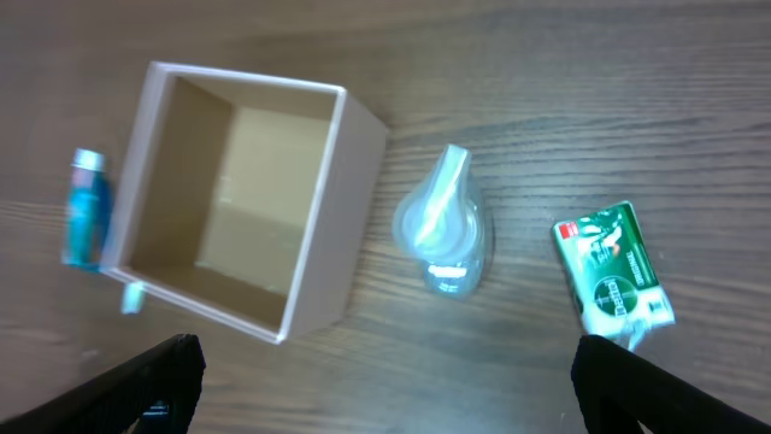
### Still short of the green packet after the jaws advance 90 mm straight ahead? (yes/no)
Yes

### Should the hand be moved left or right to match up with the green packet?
Right

